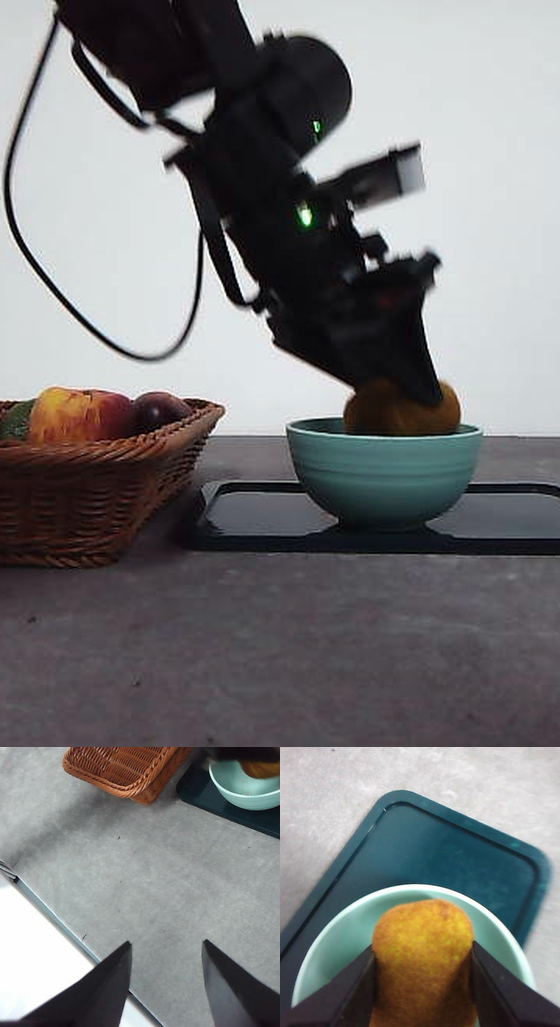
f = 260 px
Question: In the end effector's frame, what is the left/right and up/down move toward the basket seen at (x=123, y=767) in cm? Number only. Count left and down as positive.
Answer: [7.3, -9.9]

Question: Would the gripper still be short of the basket seen at (x=123, y=767) after advancing 67 centimetres in the direction it points? Yes or no?
Answer: No

